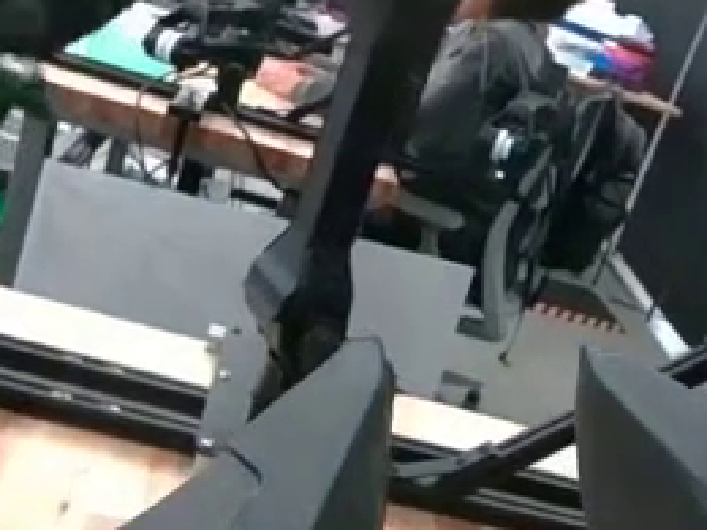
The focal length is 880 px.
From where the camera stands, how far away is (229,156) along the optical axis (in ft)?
5.475

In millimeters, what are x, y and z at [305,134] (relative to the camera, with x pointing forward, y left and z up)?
(1757, 92, 261)

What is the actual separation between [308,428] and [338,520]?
0.011 metres

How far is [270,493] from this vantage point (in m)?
0.067

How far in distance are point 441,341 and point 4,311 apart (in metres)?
1.088

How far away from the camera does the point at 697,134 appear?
13.484 feet

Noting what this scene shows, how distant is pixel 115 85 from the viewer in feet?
5.516

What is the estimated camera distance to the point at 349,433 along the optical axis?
0.078 m

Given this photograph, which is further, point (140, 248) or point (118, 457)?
point (140, 248)

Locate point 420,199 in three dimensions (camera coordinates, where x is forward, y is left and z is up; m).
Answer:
(1.825, -0.141, 0.137)

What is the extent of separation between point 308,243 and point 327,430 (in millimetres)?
559

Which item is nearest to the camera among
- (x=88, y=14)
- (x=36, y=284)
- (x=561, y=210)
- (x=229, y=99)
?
(x=88, y=14)

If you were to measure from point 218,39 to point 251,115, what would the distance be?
17.0cm

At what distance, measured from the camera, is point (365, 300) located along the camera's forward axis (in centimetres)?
167.7

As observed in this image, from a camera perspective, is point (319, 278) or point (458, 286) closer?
point (319, 278)

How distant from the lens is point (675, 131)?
4349 millimetres

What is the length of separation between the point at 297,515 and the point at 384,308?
1627 millimetres

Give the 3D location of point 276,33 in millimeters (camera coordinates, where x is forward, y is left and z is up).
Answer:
(1730, 150, 455)

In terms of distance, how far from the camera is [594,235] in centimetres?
218.5

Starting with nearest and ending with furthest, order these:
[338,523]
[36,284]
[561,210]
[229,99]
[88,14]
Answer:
[338,523], [88,14], [36,284], [229,99], [561,210]

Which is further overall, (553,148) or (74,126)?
(553,148)

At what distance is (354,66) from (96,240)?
106.9 centimetres

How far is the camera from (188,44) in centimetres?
154.3
